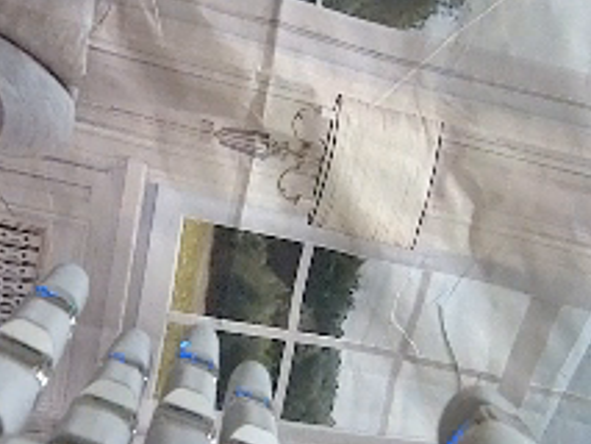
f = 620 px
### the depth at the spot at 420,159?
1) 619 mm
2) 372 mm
1) 619 mm

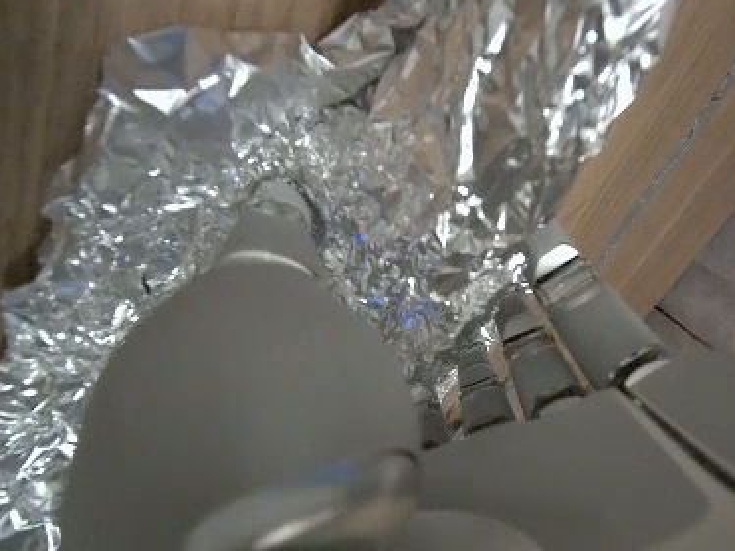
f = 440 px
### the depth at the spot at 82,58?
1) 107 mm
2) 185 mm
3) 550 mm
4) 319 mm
1) 107 mm

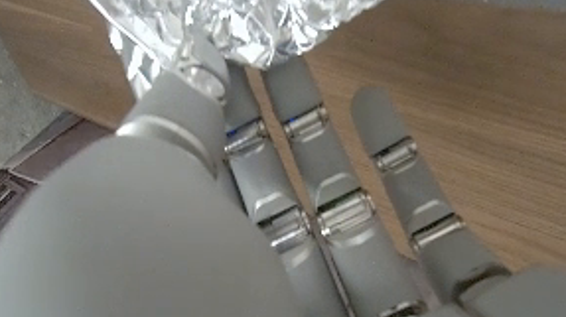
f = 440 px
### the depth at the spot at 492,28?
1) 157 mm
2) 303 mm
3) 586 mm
2) 303 mm

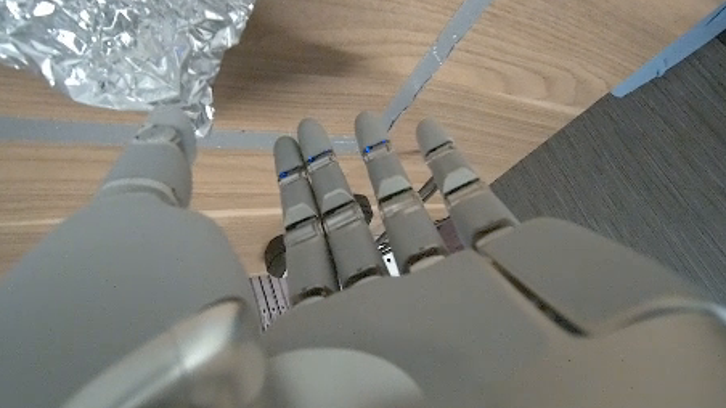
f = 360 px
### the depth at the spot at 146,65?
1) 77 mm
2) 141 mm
2) 141 mm

